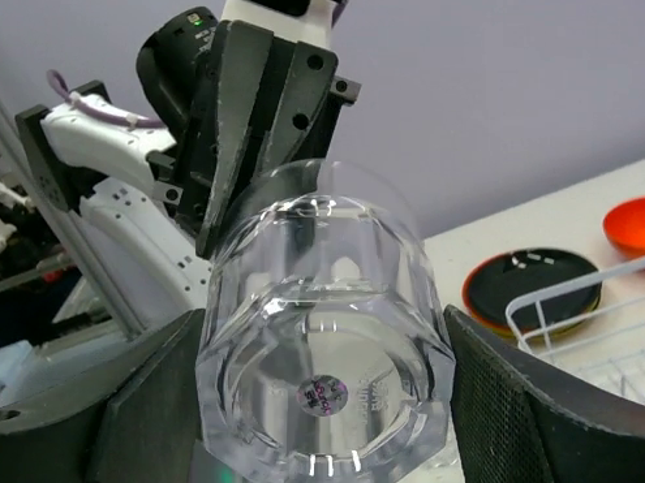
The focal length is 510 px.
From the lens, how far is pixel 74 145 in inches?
19.01

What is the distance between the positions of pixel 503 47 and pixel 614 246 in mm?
337

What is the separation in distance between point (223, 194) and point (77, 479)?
14.5 cm

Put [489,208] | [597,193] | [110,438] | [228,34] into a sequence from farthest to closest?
[489,208]
[597,193]
[228,34]
[110,438]

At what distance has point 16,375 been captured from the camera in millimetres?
906

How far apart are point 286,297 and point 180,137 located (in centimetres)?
16.5

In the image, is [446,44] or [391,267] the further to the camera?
[446,44]

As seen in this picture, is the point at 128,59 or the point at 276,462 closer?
the point at 276,462

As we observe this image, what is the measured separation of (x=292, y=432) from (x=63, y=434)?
7.2 cm

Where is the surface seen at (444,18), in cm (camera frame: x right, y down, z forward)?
(17.4, -31.6, 72.2)

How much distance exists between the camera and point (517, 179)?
0.849m

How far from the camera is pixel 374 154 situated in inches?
31.74

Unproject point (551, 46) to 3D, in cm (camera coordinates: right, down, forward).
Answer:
(34.0, -29.0, 75.3)

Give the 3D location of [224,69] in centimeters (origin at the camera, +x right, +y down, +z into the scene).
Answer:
(-4.2, -7.4, 22.2)

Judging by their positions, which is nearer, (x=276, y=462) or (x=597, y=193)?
(x=276, y=462)

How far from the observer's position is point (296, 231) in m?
0.149

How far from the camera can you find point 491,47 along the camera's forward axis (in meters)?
0.746

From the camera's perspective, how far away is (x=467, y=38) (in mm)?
737

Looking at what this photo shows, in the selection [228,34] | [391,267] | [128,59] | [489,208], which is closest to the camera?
[391,267]

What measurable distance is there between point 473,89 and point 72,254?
66.9 centimetres

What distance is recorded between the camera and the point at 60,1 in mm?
651

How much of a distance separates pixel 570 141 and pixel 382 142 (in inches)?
12.21

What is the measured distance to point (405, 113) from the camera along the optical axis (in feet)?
2.562
